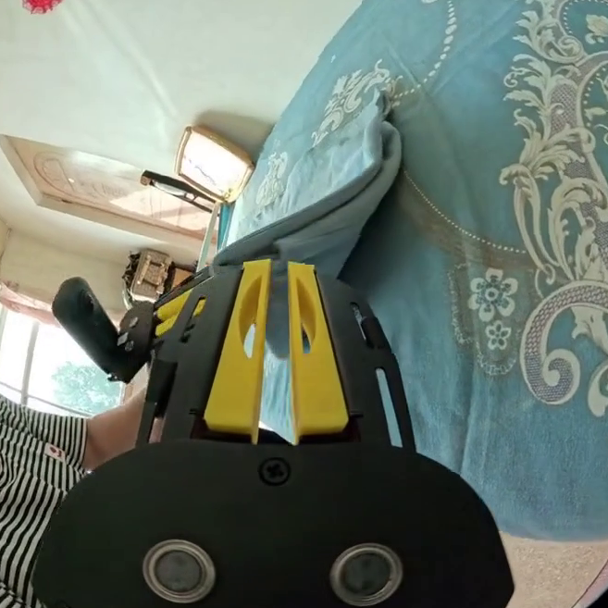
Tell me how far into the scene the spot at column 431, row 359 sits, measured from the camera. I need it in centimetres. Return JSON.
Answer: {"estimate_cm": 19}
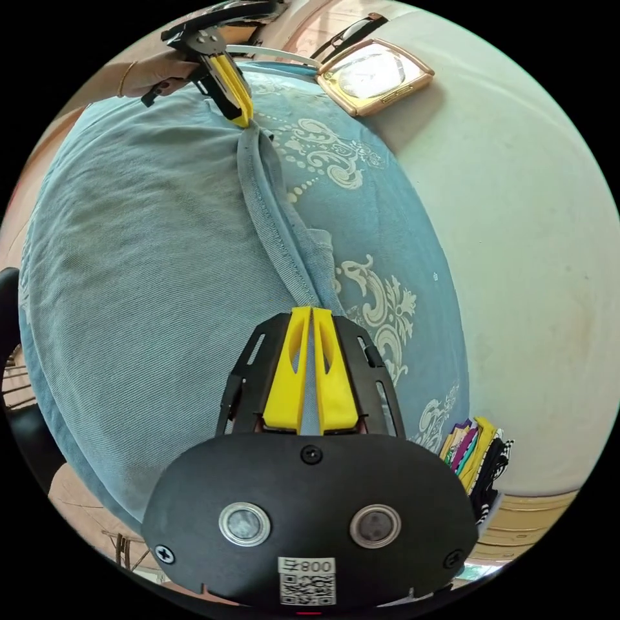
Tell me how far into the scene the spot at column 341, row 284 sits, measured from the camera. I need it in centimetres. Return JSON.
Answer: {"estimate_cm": 26}
